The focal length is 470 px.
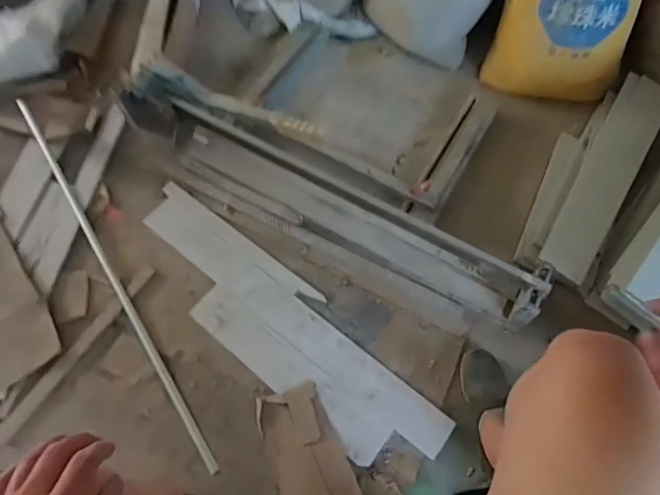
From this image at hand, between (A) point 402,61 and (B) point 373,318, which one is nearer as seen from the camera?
(B) point 373,318

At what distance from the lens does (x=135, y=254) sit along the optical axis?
42.24 inches

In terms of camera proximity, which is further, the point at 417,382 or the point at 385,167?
the point at 385,167

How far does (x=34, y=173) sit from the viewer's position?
44.80 inches

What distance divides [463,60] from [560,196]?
473 millimetres

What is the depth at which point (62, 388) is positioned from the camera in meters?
0.980

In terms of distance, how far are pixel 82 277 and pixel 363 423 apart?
0.661 meters

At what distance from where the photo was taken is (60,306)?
1.031m

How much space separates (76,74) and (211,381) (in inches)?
33.04

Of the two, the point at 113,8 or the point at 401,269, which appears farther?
the point at 113,8

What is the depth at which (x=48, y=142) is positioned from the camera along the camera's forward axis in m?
1.171

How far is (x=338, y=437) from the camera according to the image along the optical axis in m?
0.901

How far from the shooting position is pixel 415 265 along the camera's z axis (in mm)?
1016

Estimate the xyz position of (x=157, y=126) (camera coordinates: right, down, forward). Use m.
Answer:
(-0.405, -0.286, 1.162)

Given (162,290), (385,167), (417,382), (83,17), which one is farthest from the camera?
(83,17)

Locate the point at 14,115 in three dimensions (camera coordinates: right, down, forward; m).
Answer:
(-0.742, -0.315, 1.196)

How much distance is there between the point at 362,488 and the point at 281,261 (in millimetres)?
479

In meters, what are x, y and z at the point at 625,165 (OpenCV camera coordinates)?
(0.682, -0.188, 1.027)

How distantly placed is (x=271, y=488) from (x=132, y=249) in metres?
0.576

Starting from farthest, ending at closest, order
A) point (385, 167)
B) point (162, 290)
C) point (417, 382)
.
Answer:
point (385, 167) → point (162, 290) → point (417, 382)

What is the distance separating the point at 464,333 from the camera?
3.257ft

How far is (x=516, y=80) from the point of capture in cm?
117.6

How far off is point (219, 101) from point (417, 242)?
1.625 ft
